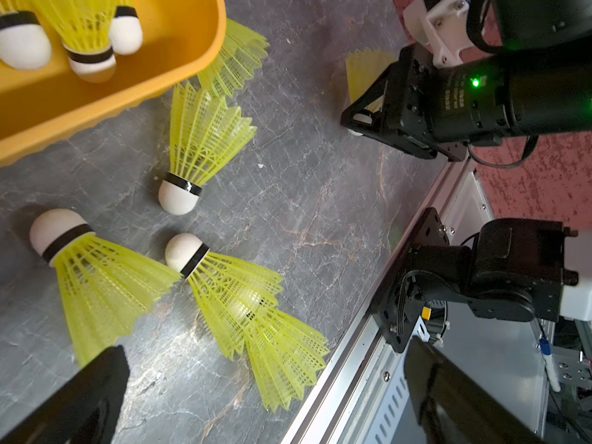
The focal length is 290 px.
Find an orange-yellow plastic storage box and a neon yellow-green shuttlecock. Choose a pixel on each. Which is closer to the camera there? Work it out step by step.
Orange-yellow plastic storage box: at (35, 106), depth ≈ 17.3 cm
Neon yellow-green shuttlecock: at (286, 348), depth ≈ 20.9 cm
Depths: 17.3 < 20.9
Answer: orange-yellow plastic storage box
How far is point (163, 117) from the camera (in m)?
0.225
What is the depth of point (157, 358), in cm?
19.8
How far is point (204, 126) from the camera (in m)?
0.192
